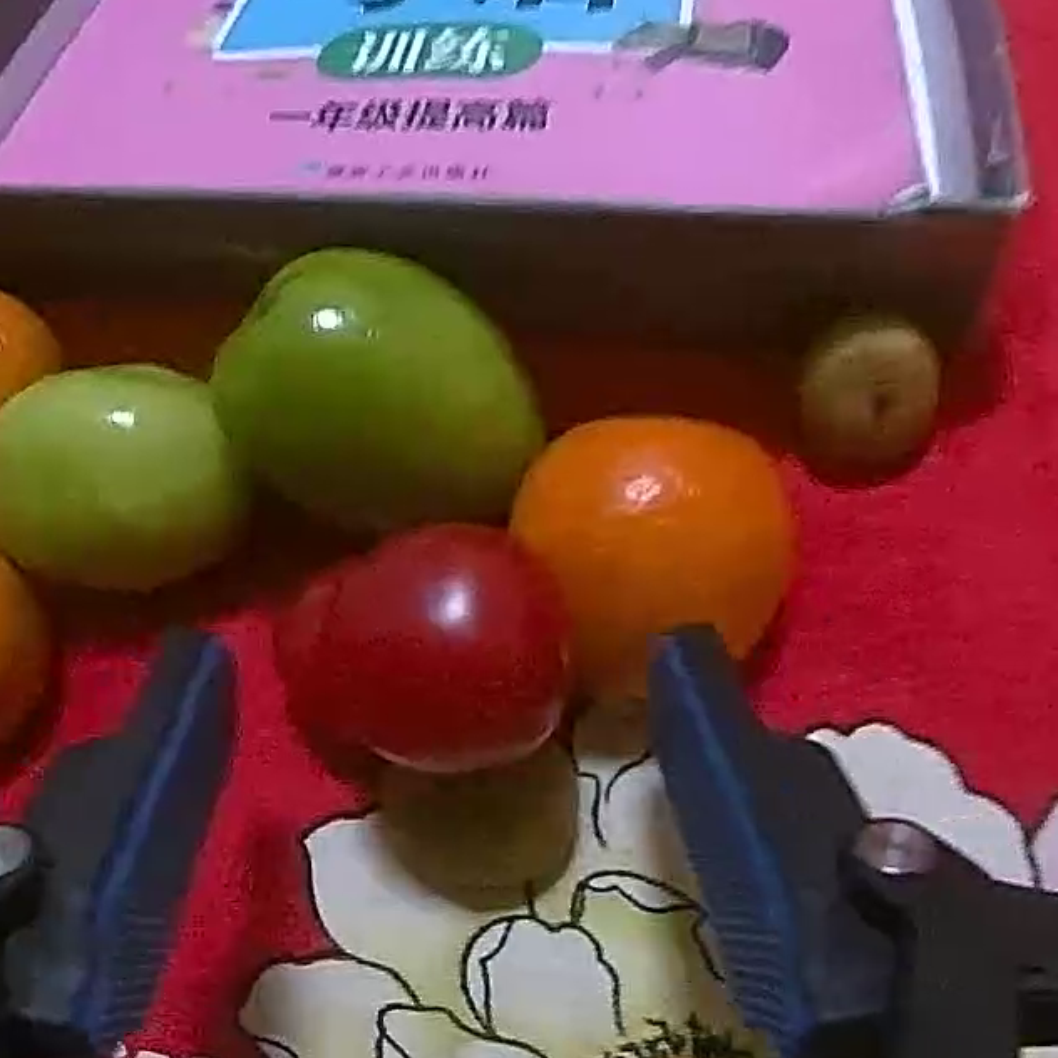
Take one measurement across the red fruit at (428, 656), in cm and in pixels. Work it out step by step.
True span ≈ 2.9 cm
Edge pixels: (403, 537), (453, 774)
Span in the image = √((453 − 403)² + (774 − 537)²) = 242 px
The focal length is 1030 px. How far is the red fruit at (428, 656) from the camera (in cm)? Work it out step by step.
Depth = focal length × true span ÷ span in the image = 1030 × 2.9 ÷ 242 = 12.3 cm
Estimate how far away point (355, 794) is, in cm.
14.5
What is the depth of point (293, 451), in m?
0.148
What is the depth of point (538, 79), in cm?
21.0
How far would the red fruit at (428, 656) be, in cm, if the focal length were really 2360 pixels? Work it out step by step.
Depth = focal length × true span ÷ span in the image = 2360 × 2.9 ÷ 242 = 28.3 cm
